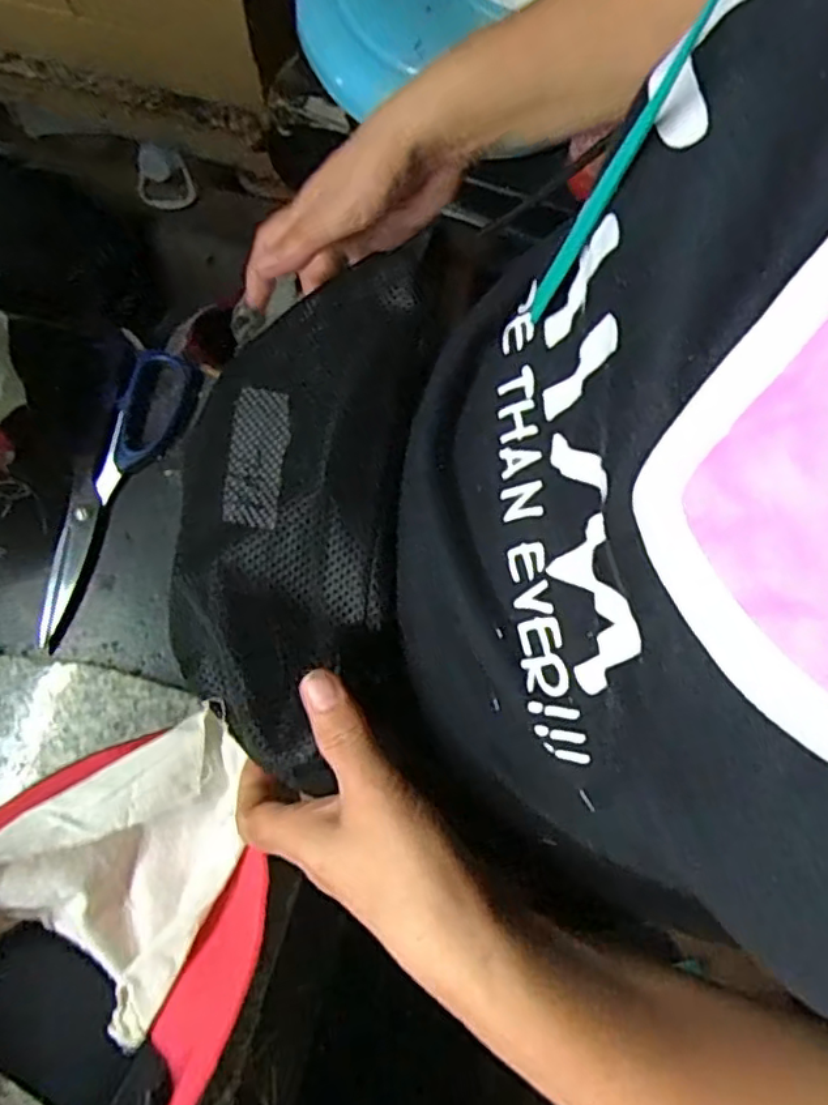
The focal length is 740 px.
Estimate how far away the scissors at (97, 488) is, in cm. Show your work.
Edge pixels: (180, 355), (38, 645)
True size parallel to the image plane ≈ 19.5 cm
Apparent size = √((180 - 38)² + (645 - 355)²) = 323 px
Distance from the camera = focal length · true size / apparent size = 740 · 19.5 / 323 = 44.7 cm
